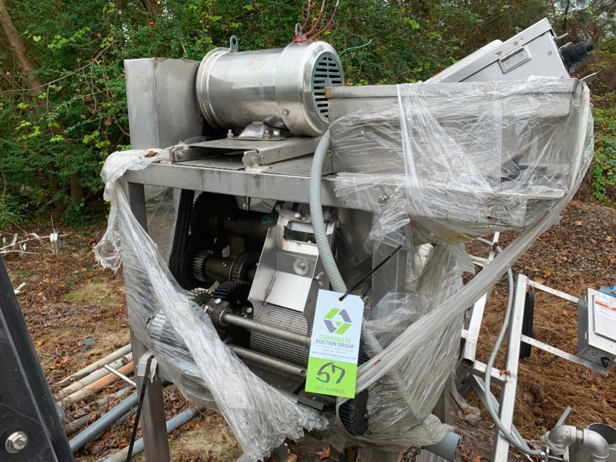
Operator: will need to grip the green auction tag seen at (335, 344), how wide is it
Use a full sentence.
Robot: The green auction tag seen at (335, 344) has a width of 8.6 centimeters.
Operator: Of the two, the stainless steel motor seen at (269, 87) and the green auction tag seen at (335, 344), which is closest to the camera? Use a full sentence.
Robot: Looking at the stainless steel motor seen at (269, 87) and the green auction tag seen at (335, 344), the camera sits closer to the green auction tag.
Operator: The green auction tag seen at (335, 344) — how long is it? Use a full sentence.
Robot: The longest measurement of the green auction tag seen at (335, 344) is around 17.8 centimeters.
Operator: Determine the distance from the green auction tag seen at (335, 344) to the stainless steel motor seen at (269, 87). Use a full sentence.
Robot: The actual distance between the green auction tag seen at (335, 344) and the stainless steel motor seen at (269, 87) is close to 61.7 centimeters.
